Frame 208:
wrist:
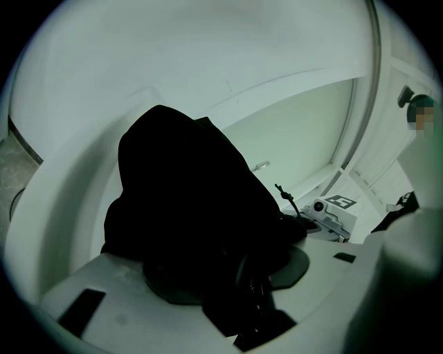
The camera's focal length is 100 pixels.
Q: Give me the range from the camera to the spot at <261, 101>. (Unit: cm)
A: Maybe 34.3 cm.
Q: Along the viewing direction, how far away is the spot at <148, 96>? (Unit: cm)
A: 23.0 cm, roughly.
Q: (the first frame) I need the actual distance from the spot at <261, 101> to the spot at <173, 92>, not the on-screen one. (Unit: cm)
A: My estimate is 31.5 cm.
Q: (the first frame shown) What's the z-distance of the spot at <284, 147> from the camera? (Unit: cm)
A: Estimated at 78.8 cm.
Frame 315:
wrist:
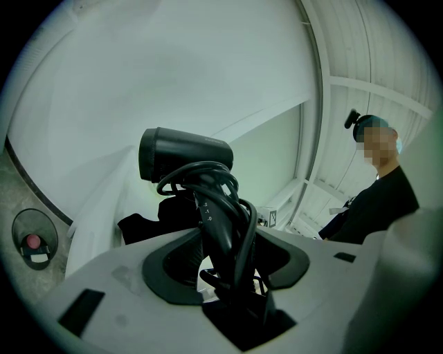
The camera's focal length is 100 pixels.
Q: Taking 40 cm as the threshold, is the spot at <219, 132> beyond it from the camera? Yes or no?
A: Yes.
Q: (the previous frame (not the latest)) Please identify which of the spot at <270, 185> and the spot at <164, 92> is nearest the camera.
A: It looks like the spot at <164, 92> is nearer.
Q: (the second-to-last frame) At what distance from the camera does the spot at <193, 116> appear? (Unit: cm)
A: 32.5 cm, roughly.
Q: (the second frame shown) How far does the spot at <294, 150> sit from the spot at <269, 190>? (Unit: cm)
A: That's roughly 75.6 cm.
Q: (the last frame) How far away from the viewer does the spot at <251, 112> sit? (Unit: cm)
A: It's roughly 59.1 cm from the lens.
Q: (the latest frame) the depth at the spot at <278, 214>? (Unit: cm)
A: Estimated at 255.6 cm.
